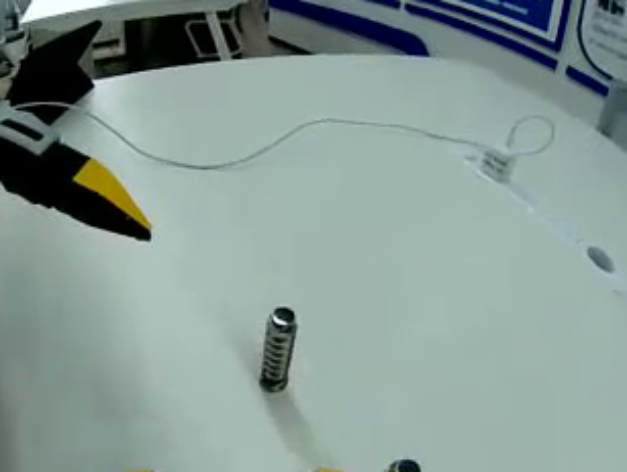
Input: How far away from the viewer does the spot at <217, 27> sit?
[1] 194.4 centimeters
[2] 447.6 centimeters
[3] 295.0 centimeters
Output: [1]
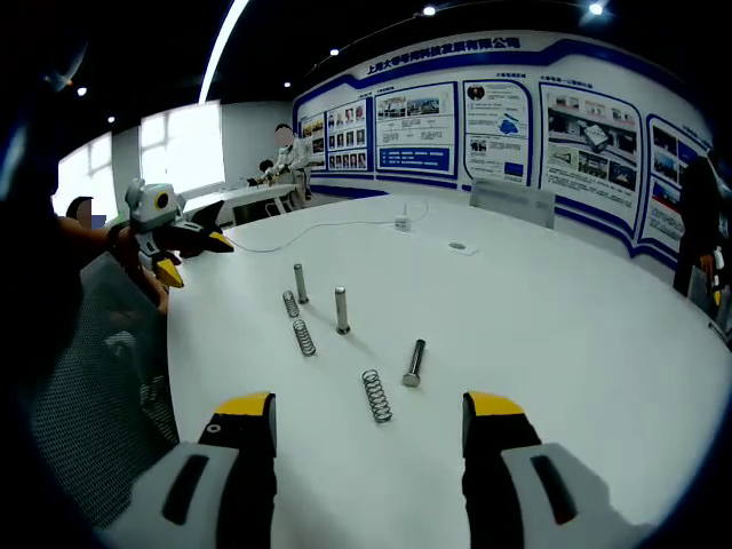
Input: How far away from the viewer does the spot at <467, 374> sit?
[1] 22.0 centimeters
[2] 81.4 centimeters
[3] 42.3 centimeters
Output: [1]
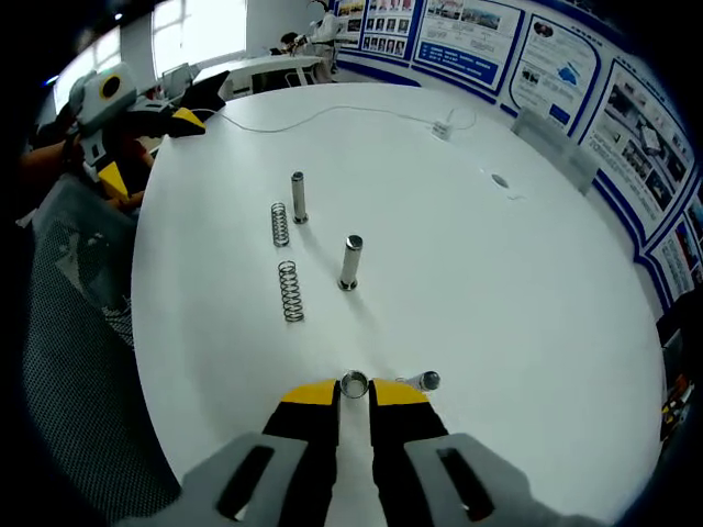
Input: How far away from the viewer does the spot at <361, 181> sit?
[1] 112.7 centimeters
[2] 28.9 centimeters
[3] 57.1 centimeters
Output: [2]
